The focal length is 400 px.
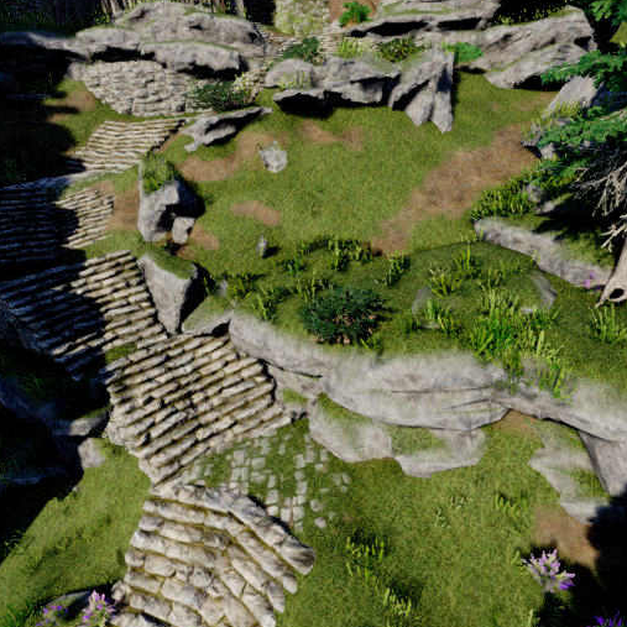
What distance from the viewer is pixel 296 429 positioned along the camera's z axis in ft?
34.8

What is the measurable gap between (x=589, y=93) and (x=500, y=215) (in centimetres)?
583

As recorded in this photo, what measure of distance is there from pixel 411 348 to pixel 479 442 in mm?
2309

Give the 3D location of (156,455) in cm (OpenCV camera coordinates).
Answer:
(-388, 348, 988)

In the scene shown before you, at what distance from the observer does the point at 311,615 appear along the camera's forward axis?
691cm

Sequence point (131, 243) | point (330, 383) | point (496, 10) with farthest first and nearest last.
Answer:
point (496, 10) → point (131, 243) → point (330, 383)

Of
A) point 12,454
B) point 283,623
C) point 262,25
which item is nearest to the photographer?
point 283,623

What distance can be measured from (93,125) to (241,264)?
12.9 m

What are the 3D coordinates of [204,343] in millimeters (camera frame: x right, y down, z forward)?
(-3314, 875, 11983)

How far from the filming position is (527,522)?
7456 millimetres

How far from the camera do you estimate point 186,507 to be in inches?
357

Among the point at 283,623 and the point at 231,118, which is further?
the point at 231,118

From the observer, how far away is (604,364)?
6.93 meters

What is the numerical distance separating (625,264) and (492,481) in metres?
5.57

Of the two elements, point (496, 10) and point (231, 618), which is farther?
point (496, 10)

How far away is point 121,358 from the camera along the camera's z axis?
448 inches

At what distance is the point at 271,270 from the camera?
519 inches

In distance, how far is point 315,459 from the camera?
9.71 meters

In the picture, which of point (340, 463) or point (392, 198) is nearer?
point (340, 463)

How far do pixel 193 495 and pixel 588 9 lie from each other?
43.9 ft

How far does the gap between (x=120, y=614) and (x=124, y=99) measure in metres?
21.3

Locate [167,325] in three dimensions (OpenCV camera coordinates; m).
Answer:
(-4.58, 0.36, 12.29)

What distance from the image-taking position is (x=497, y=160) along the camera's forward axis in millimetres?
15280
